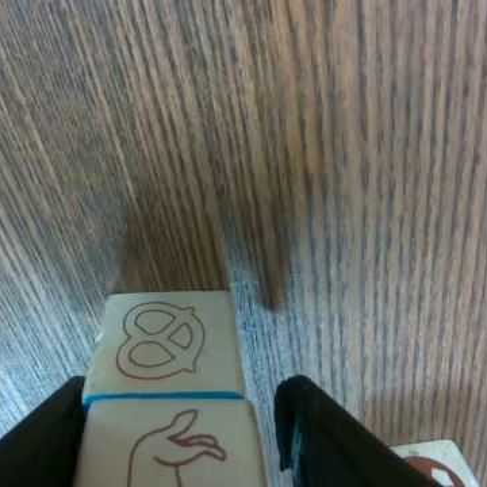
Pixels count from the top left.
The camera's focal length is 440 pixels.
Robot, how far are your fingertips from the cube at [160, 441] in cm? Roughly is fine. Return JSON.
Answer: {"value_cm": 3}
